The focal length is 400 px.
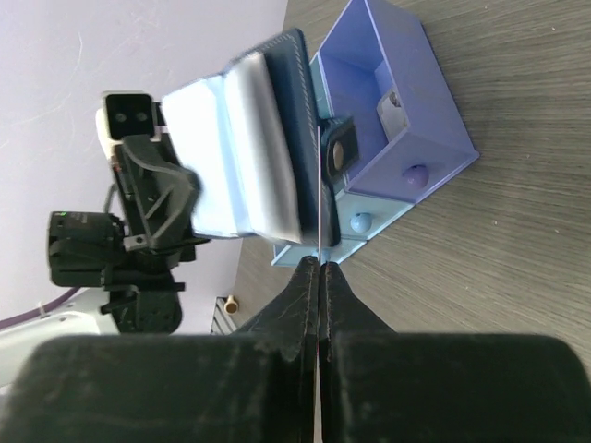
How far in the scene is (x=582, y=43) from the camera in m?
0.229

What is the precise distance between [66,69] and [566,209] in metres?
0.707

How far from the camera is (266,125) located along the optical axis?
0.187 meters

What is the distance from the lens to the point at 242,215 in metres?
0.236

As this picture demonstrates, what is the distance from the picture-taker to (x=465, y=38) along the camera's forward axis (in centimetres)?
31.4

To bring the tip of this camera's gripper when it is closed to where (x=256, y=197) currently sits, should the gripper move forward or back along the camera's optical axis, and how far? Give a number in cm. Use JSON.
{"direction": "forward", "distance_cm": 5.1}

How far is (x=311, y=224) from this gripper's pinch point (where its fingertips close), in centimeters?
4.3

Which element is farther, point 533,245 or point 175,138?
point 175,138

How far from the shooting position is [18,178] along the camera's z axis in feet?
2.176

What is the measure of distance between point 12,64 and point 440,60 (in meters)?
0.622

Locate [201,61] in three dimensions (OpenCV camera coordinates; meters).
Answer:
(-0.164, -0.283, 0.720)

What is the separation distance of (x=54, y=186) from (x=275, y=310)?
711 millimetres

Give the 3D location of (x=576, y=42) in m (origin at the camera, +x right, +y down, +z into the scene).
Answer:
(0.174, -0.111, 0.232)

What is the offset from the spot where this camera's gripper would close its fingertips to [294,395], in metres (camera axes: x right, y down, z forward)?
(-0.010, 0.004, -0.100)

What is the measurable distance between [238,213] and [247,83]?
0.258ft

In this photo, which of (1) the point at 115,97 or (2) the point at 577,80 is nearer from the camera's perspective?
(2) the point at 577,80

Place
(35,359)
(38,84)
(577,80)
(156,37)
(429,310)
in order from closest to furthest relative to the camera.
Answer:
(35,359) < (577,80) < (429,310) < (38,84) < (156,37)

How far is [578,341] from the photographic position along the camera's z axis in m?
0.213

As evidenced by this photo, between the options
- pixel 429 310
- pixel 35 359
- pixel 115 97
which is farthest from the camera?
pixel 115 97

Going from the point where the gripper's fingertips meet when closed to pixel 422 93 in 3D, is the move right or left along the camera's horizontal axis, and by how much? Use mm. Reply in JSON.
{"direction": "right", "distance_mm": 86}

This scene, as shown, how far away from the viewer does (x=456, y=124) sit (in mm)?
297

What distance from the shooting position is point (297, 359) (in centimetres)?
4.3

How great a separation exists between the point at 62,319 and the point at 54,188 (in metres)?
0.364

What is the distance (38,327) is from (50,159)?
37.5 cm

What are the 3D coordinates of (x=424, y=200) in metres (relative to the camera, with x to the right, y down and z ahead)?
(0.112, -0.018, 0.338)

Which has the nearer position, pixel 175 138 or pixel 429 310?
pixel 175 138

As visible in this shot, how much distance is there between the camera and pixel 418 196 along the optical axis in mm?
333
